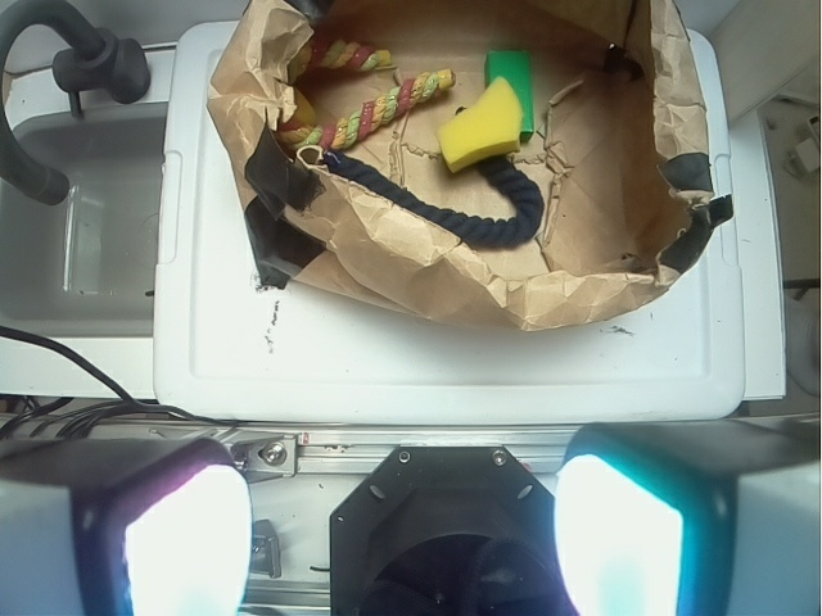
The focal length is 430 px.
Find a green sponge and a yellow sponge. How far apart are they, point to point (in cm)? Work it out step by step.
Green sponge: pixel (511, 64), depth: about 29.7 cm
Yellow sponge: pixel (483, 131), depth: about 27.2 cm
Difference in the image plane: about 6.8 cm
Depth difference = 29.7 - 27.2 = 2.5 cm
Total distance = sqrt(difference in the image plane^2 + depth difference^2) = sqrt(6.8^2 + 2.5^2) = 7.2 cm
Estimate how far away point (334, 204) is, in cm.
18.6
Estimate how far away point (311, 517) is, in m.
0.293
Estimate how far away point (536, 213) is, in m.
0.289
